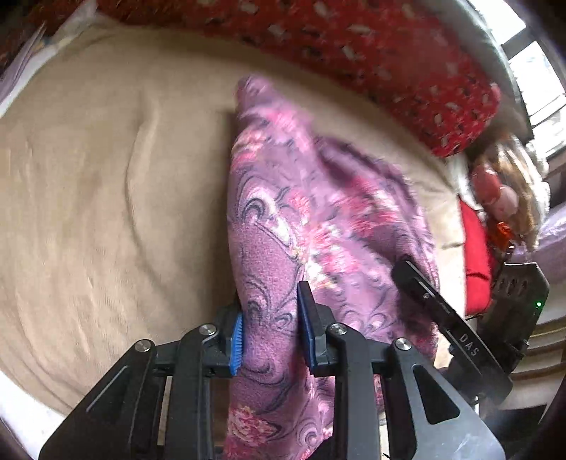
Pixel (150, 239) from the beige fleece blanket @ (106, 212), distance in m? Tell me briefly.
Just about 0.049 meters.
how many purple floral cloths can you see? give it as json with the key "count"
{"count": 1}
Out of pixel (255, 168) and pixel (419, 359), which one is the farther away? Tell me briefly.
The farther one is pixel (255, 168).
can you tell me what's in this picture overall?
a black gripper at the bottom is by a purple paisley and floral cloth that hangs over a beige fabric surface. there's red patterned fabric along the top, and on the right there's another black gripper near something red and a clear plastic bag.
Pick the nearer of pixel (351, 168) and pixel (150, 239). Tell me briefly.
It looks like pixel (150, 239) is nearer.
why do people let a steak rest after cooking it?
so it keeps more of its juices
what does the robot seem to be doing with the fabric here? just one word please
folding
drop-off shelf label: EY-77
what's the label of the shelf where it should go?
it should go to the shelf labelled EY-77.
